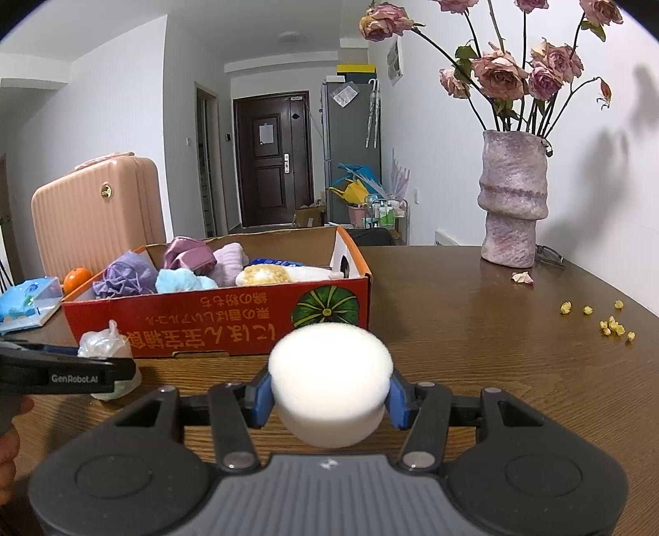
If the image is given a quarter turn clockwise, would the vase at (513, 181) end up below or above the white round sponge at (330, 373)? Answer: Below.
In a pixel editor, which arrow, right or left, would you hold to drag a marker placed on the vase at (513, 181) over to the white round sponge at (330, 373)? Answer: Left.
If an ultrasonic sensor beside the lens pinged both, which echo would return last: the vase at (513, 181) or the white round sponge at (330, 373)? Answer: The vase.
Suppose a laser rangefinder on the camera measures both. Which reflection returns later, the vase at (513, 181) or the white round sponge at (330, 373)? Answer: The vase.
